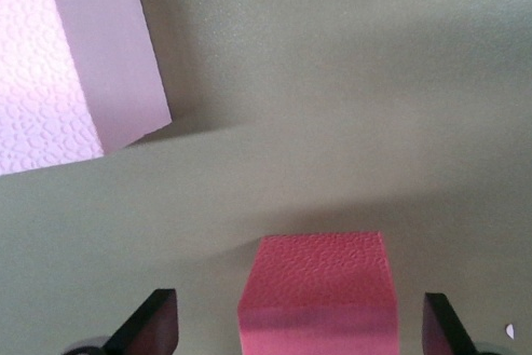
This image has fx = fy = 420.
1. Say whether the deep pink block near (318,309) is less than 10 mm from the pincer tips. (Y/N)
N
